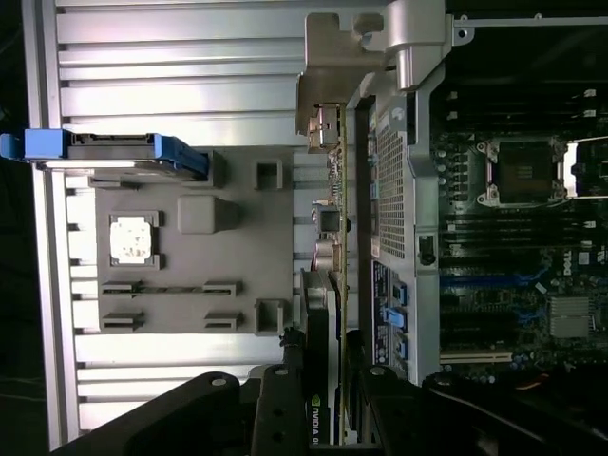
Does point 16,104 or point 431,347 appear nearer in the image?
point 431,347

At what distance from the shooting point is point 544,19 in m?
0.247

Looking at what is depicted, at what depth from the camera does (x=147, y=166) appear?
27.4 cm

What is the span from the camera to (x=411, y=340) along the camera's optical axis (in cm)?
26.5

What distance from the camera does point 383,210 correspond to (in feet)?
1.138

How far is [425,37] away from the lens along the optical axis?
0.809 feet

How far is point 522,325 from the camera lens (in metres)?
0.408

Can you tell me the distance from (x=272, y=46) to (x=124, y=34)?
165 mm

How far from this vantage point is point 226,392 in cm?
9.5

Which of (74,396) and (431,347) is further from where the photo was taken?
(74,396)

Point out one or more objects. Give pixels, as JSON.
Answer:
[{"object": "gpu", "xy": [332, 218]}]

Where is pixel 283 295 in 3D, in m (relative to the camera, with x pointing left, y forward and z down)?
(0.022, 0.419, 0.071)

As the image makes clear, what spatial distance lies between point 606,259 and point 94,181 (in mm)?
548

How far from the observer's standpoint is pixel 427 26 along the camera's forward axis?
246 mm

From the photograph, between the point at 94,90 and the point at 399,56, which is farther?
the point at 94,90

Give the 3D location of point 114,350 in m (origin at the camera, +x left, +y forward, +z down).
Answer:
(0.218, 0.428, 0.136)

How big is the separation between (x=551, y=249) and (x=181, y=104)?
43.6cm

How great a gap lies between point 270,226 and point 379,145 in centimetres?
14.6
